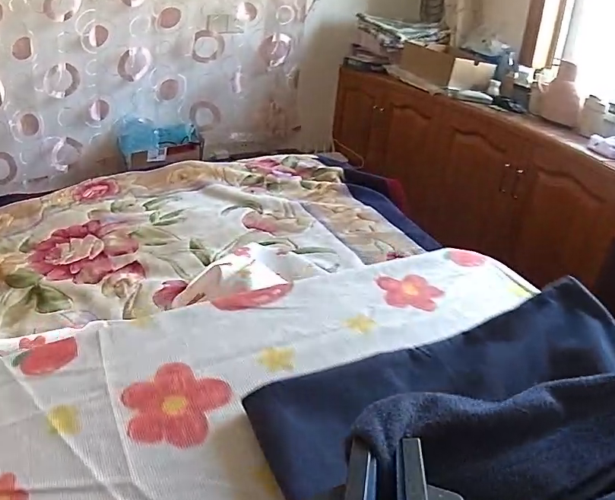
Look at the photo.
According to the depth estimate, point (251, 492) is 21.6 centimeters from the camera.
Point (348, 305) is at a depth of 36.4 centimeters.
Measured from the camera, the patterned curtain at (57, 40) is 152.3 centimeters away.
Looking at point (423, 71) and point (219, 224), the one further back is point (423, 71).
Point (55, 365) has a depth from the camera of 28.8 centimeters.
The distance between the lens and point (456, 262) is 43.4 centimeters.
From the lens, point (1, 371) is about 27.8 centimeters away.
